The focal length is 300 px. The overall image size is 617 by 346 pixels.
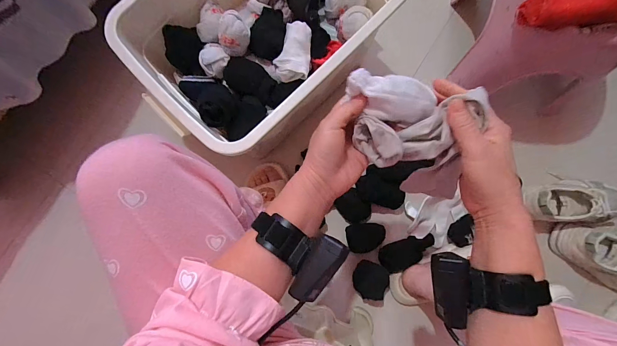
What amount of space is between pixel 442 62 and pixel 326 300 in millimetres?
669

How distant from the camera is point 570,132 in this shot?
765mm

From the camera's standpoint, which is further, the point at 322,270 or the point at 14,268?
the point at 14,268

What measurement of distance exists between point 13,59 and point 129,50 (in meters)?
0.276

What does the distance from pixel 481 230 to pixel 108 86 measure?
83.4 centimetres

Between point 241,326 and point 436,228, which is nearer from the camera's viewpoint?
point 241,326

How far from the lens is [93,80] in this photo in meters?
0.701

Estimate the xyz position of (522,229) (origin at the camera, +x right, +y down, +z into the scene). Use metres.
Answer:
(0.204, 0.054, 0.282)

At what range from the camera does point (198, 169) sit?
31.9 centimetres

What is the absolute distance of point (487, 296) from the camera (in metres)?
0.292

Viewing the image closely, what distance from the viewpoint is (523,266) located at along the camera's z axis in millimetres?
276

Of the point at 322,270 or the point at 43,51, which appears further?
the point at 43,51

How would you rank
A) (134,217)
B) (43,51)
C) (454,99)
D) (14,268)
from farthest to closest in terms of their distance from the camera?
(14,268)
(43,51)
(454,99)
(134,217)

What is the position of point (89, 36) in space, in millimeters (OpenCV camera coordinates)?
(-489, -306, 659)

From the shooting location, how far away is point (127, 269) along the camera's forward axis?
11.21 inches

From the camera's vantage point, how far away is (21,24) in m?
0.546

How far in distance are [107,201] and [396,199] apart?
562 millimetres

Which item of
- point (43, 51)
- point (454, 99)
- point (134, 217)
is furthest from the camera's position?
point (43, 51)

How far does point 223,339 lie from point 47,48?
27.81 inches

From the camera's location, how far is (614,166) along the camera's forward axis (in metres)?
0.765

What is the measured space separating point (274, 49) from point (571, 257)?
2.609 ft

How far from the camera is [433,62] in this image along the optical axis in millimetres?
783

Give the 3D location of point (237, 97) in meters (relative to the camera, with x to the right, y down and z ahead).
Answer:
(-0.138, -0.147, 0.575)
